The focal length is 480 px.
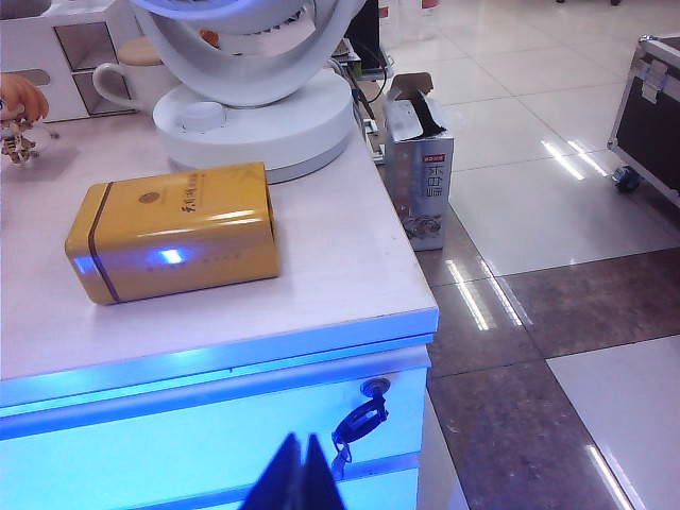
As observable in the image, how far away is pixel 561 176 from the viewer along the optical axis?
5.976ft

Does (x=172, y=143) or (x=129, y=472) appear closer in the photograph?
(x=129, y=472)

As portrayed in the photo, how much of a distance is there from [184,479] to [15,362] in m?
0.17

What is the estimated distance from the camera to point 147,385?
32.8cm

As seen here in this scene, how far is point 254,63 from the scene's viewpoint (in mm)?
482

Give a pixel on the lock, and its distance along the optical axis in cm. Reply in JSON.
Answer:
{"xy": [360, 420], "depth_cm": 36.0}

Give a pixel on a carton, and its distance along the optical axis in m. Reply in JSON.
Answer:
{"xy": [417, 186], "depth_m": 1.381}

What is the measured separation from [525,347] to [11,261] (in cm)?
113.7

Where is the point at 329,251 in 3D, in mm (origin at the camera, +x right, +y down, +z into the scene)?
(-13, -2, 384)

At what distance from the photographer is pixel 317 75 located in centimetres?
53.8

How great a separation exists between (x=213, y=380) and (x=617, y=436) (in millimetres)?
1030

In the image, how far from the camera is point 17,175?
1.674 feet

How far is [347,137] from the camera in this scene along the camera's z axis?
51.6 cm

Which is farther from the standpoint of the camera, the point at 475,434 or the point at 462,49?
the point at 462,49

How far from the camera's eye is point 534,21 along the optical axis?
328.4 cm

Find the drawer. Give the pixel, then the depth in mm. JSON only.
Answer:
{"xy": [160, 447], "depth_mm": 372}

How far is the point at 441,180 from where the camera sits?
1375 millimetres

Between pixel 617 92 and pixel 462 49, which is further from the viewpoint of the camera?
pixel 462 49

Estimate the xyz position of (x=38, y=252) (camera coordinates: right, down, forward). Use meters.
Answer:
(-0.256, -0.001, 0.404)

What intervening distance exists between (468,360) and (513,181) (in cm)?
87.3
